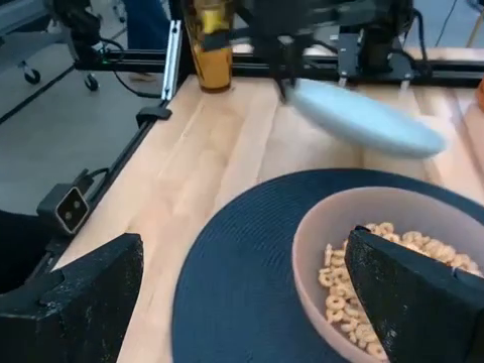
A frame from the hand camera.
Where is the bowl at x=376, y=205 left-right relative to the gripper fingers, and how far?
Answer:
14.9 centimeters right
How far forward must the end effector still travel before its fingertips draw level with the bowl?
Answer:
20.3 centimeters
